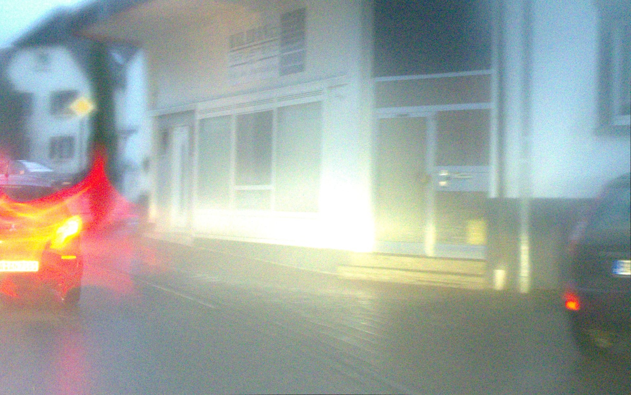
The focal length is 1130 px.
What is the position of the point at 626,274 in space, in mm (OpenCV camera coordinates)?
(2207, 567, 7933)

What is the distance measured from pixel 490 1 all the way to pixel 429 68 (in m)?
1.29

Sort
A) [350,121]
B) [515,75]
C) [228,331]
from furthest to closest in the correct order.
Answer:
[350,121] > [515,75] > [228,331]

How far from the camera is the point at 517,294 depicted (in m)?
13.2

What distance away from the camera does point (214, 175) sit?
825 inches

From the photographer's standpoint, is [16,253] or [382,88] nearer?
[16,253]

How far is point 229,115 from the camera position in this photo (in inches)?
791

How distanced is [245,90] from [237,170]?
4.95 ft

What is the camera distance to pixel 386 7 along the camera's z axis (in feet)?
51.6

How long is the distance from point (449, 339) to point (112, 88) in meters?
16.8

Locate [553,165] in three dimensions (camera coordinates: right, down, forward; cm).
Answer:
(278, -32, 1308)

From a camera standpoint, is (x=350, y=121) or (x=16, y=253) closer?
(x=16, y=253)

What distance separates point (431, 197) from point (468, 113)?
49.1 inches

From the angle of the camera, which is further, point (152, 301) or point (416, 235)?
point (416, 235)

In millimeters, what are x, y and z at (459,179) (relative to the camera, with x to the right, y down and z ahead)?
(1938, -187, 14904)

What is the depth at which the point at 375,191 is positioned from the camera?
15754 millimetres

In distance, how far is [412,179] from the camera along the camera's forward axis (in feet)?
51.2

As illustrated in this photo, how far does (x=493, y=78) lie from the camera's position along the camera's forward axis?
14.6 m

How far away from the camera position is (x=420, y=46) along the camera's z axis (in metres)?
15.4

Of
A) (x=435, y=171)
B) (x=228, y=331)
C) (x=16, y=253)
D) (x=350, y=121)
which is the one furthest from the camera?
(x=350, y=121)

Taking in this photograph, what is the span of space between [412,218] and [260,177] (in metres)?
3.87

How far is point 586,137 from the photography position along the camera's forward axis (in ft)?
42.1

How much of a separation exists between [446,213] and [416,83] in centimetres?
184
